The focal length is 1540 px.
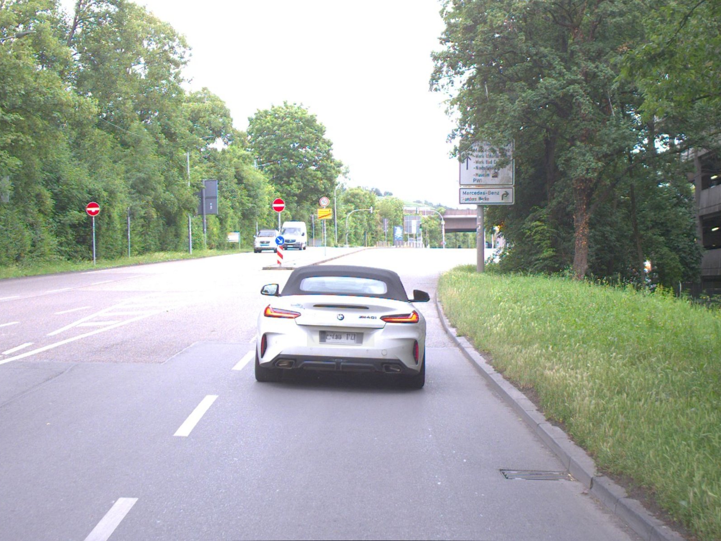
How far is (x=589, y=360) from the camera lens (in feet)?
57.3

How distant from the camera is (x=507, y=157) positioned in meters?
52.7

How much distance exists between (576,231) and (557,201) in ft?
6.90

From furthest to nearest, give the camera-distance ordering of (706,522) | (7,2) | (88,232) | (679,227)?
(88,232) > (679,227) > (7,2) > (706,522)

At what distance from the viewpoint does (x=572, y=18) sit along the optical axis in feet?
151

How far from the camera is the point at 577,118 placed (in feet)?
178

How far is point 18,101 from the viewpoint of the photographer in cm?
5530

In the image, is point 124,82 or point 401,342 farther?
point 124,82

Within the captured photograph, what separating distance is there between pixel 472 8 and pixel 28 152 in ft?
73.5

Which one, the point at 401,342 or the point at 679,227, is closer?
the point at 401,342

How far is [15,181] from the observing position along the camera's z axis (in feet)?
168

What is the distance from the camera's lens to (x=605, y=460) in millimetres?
11143

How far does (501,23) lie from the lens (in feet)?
147

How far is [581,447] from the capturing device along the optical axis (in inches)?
468

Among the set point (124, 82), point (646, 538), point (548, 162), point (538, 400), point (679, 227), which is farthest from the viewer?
point (124, 82)

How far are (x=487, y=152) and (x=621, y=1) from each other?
10.1 meters

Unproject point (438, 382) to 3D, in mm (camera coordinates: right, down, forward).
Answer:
(815, 1175, 16223)

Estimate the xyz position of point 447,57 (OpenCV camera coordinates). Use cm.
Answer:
(250, -609, 4451)

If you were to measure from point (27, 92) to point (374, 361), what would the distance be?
4284 centimetres

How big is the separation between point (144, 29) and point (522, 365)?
196ft

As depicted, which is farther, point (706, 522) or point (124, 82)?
point (124, 82)

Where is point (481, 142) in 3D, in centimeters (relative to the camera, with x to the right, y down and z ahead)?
(371, -389, 4728)

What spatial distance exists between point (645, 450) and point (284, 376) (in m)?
6.88
